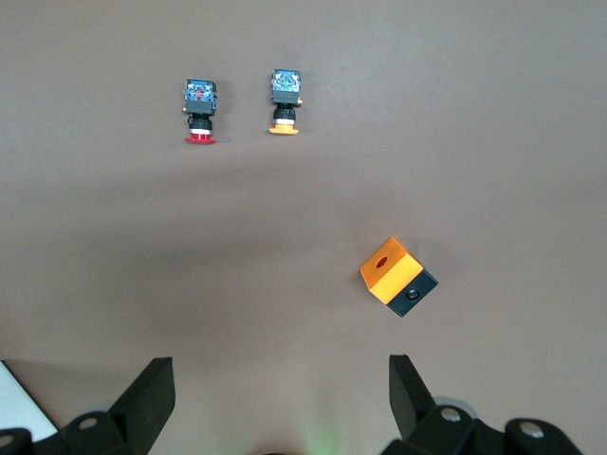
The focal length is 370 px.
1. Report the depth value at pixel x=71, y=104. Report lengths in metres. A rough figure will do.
0.48 metres.
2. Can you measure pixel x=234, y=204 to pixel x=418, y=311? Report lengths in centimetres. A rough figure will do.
I get 34 centimetres.
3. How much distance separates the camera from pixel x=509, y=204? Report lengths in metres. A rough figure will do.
It's about 0.54 metres away.
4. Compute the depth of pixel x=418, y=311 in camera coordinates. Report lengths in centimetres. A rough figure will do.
The camera is 59 centimetres from pixel x=418, y=311.
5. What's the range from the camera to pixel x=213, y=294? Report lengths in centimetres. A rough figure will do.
Roughly 57 centimetres from the viewpoint.
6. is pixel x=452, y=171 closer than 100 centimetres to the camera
yes
